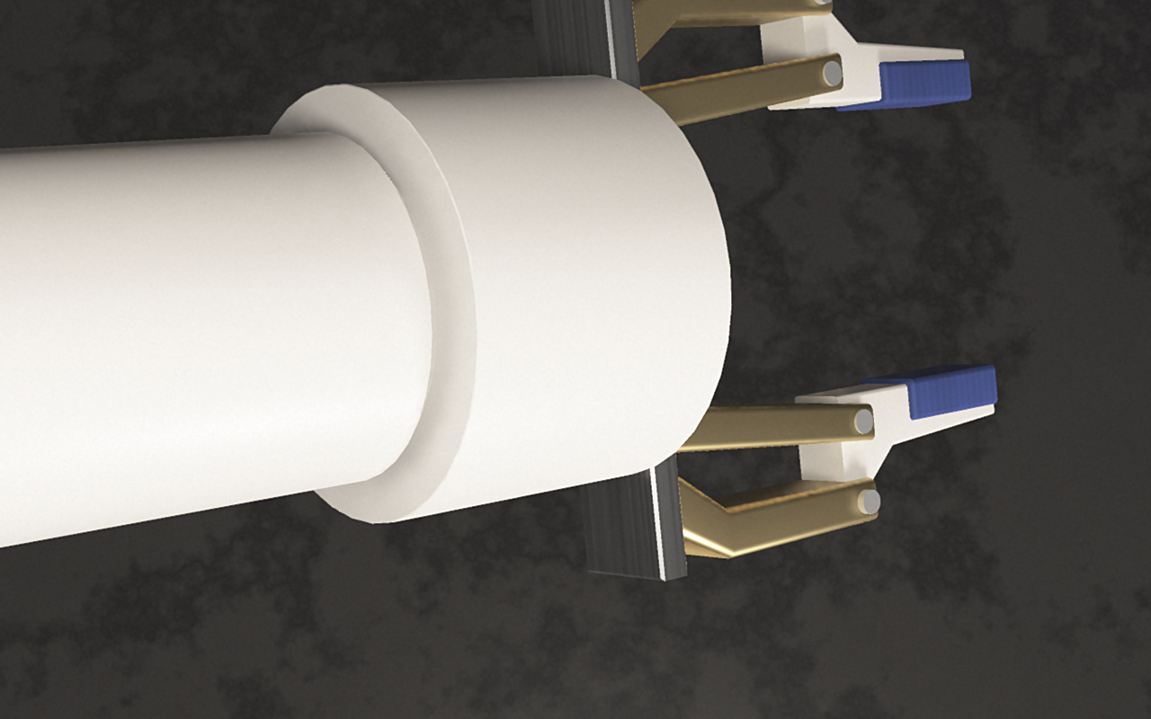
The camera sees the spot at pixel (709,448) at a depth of 1.1 feet.
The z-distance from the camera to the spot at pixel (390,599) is 4.5 feet.
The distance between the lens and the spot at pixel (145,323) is 0.8 feet.
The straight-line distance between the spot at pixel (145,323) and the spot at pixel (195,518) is 3.8 feet.
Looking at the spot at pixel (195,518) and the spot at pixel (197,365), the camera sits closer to the spot at pixel (197,365).
